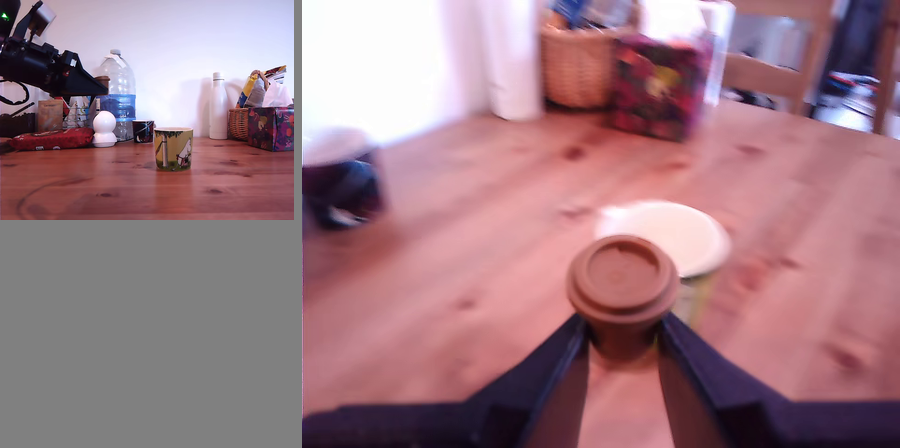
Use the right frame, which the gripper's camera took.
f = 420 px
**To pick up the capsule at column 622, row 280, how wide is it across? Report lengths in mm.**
~28 millimetres

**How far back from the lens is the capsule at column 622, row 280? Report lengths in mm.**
~112 millimetres

